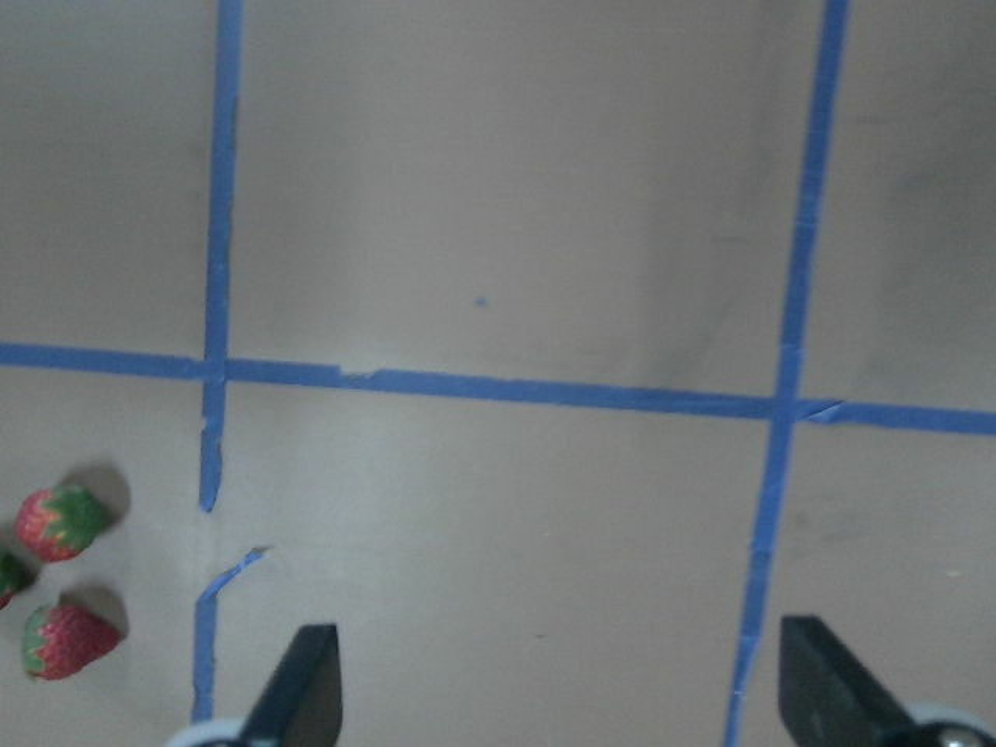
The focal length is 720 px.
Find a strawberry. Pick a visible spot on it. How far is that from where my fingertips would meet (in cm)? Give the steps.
Where the fingertips would meet: at (555, 636), depth ~ 16.0 cm
Strawberry: at (67, 637), depth ~ 30.0 cm
Ahead = object depth - fingertip depth = 30.0 - 16.0 = 14.0 cm
Right of the fingertips ~ -19.3 cm
Down from the fingertips ~ 5.1 cm
Straight-line distance = sqrt(ahead**2 + right**2 + down**2) = sqrt(14.0**2 + (-19.3)**2 + 5.1**2) = 24.4 cm
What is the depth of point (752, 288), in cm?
29.7
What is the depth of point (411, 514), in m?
0.31
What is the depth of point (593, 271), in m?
0.30
